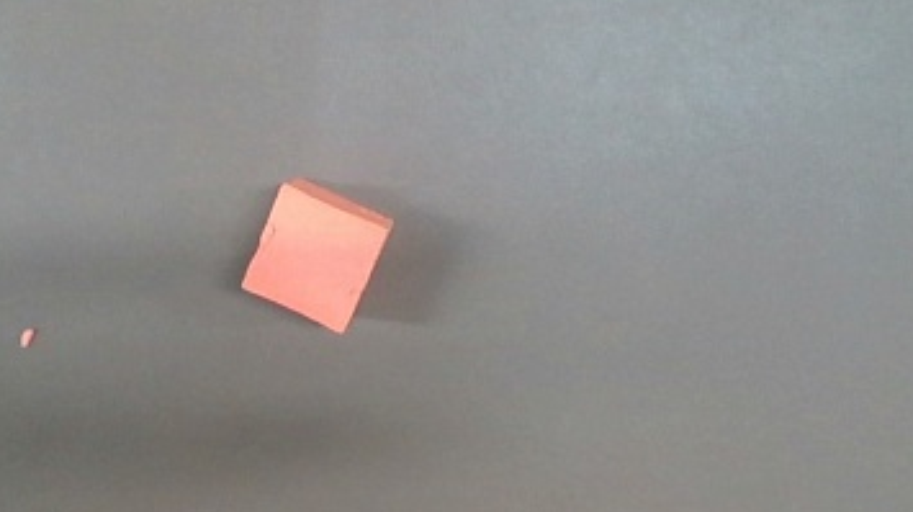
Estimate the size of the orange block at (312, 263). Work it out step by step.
Physical size ≈ 6.6 cm
Endpoints: (291, 311), (342, 196)
Apparent size = √((342 − 291)² + (311 − 196)²) = 126 px
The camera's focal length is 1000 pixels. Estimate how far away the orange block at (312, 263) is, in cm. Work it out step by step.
Distance from the camera = focal length × physical size / apparent size = 1000 × 6.6 / 126 = 52.4 cm
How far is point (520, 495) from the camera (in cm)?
60.5
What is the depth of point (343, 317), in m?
0.527
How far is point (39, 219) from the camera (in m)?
0.589
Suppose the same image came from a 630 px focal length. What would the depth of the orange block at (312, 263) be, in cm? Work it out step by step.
Distance from the camera = focal length × physical size / apparent size = 630 × 6.6 / 126 = 33.0 cm
